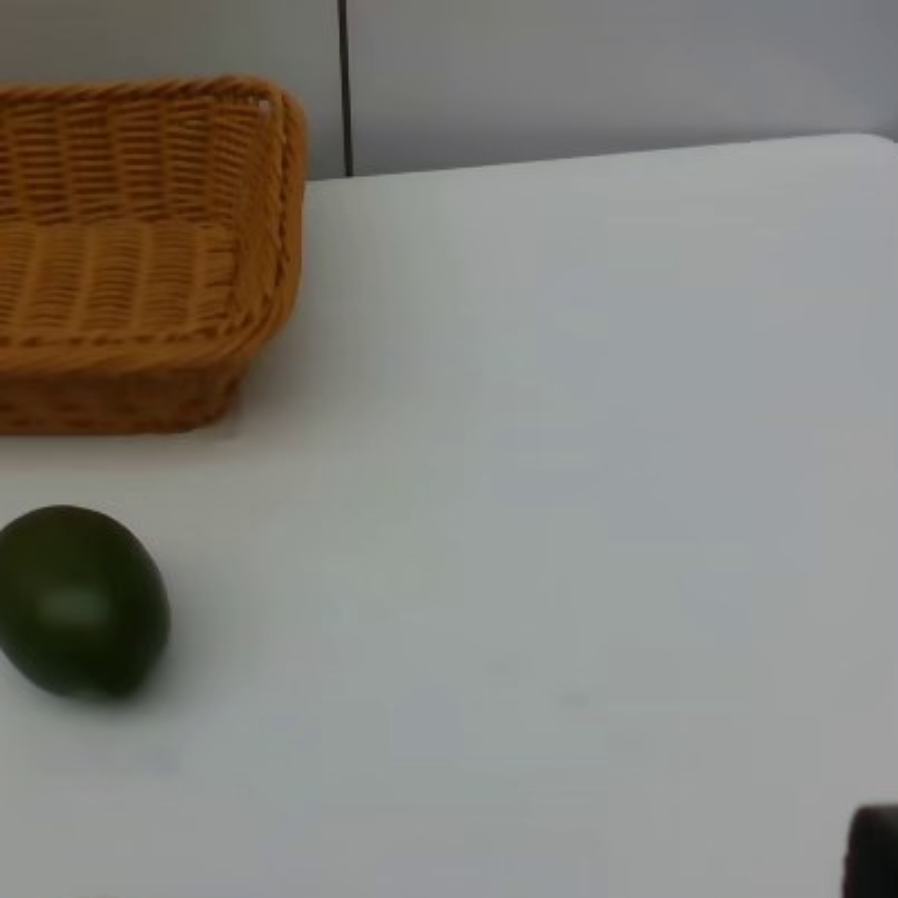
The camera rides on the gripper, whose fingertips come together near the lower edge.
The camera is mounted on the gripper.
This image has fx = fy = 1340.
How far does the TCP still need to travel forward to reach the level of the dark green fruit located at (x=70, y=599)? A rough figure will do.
It's 29 centimetres.
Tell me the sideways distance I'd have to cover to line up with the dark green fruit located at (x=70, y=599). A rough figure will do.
Should be 8 centimetres to the left.
